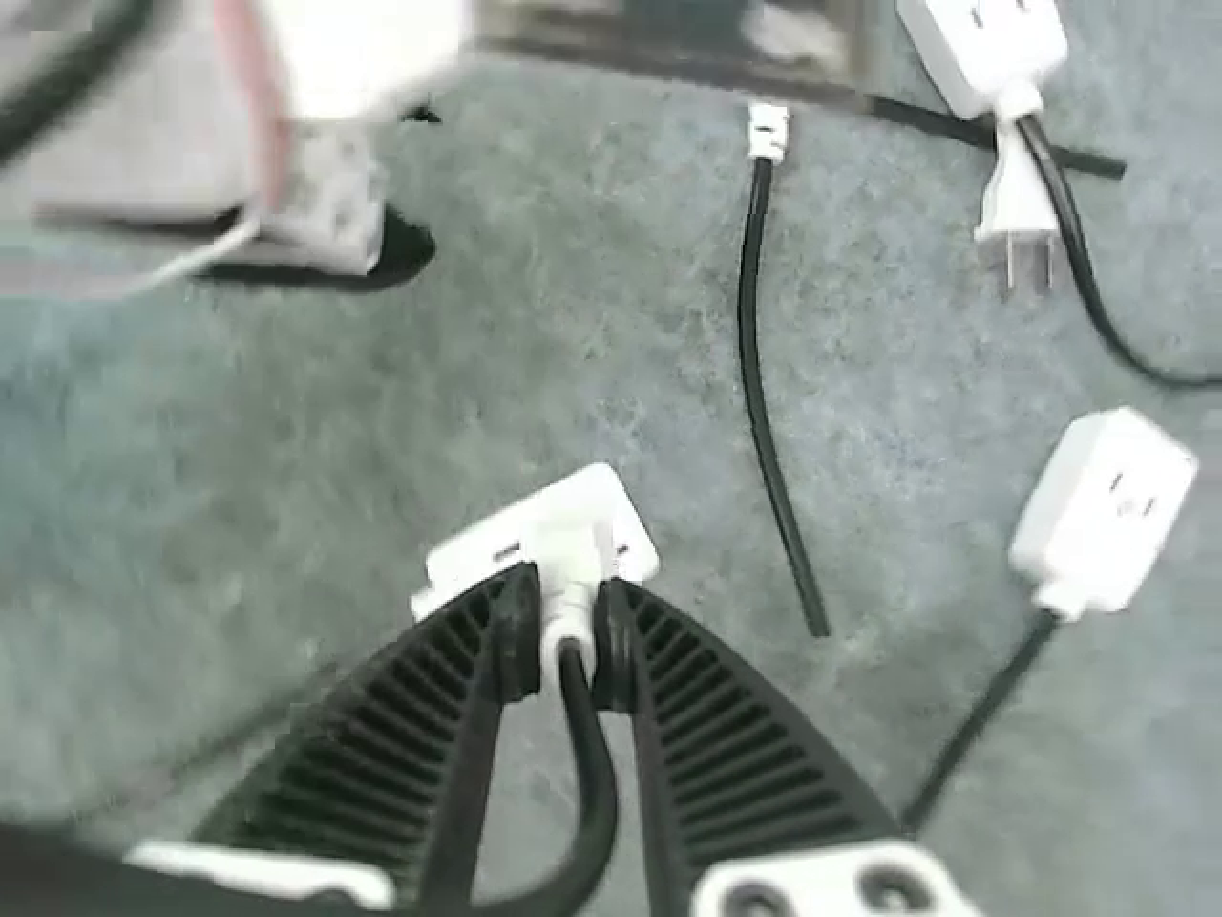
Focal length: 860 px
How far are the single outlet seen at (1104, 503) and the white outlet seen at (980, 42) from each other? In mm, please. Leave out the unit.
126
